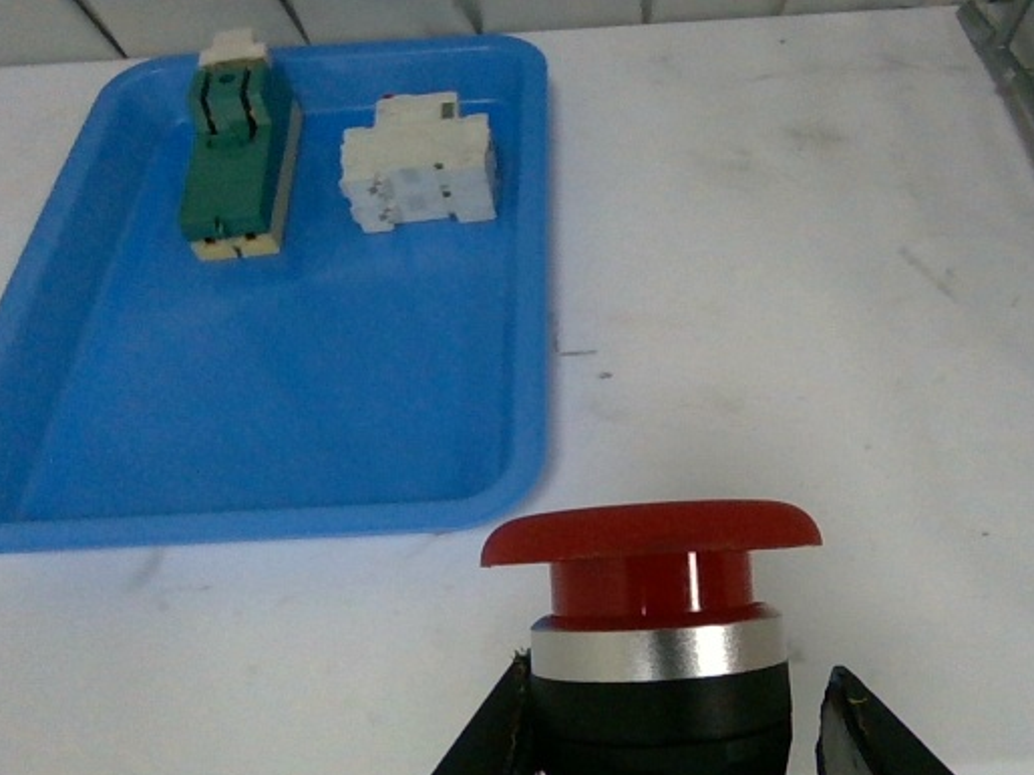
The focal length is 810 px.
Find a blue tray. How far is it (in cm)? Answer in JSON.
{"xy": [338, 385], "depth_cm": 38.4}
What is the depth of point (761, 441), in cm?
35.8
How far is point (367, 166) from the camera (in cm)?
40.6
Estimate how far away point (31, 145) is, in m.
0.48
